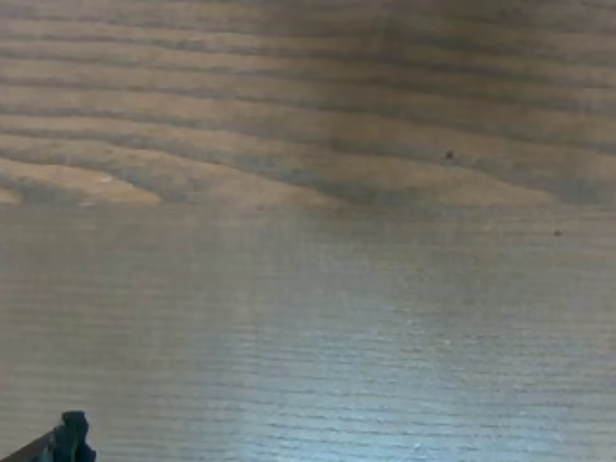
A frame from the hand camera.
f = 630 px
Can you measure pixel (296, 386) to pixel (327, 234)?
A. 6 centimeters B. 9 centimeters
A
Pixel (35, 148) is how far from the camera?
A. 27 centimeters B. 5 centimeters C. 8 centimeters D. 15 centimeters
A
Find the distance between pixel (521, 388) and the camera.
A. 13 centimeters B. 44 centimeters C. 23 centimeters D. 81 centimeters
C
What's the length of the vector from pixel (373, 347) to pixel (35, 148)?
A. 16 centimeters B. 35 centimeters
A
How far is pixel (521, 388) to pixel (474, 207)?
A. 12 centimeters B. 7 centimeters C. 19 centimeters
B
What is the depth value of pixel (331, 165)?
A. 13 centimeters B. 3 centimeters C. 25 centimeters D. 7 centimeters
C
